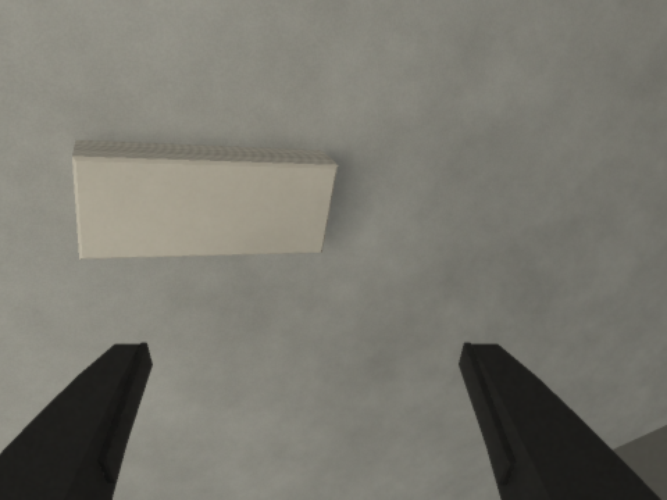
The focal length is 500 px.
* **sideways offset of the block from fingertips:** 40 millimetres to the left
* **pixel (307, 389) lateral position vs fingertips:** 4 millimetres to the right
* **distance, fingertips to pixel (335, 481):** 246 millimetres
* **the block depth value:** 193 millimetres
